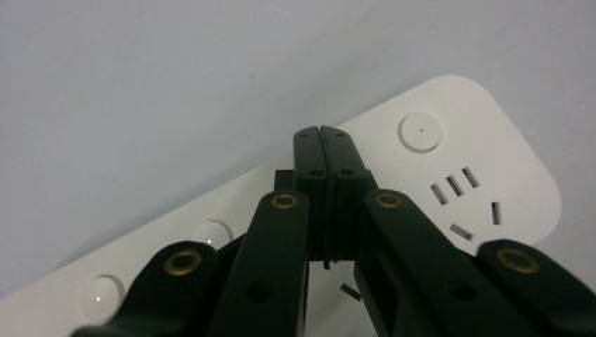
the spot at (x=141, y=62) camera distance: 6.6 inches
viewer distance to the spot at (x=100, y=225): 5.7 inches
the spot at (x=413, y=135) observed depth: 4.5 inches
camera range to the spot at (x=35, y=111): 6.5 inches
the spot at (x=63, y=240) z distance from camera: 5.7 inches
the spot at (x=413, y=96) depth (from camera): 4.7 inches
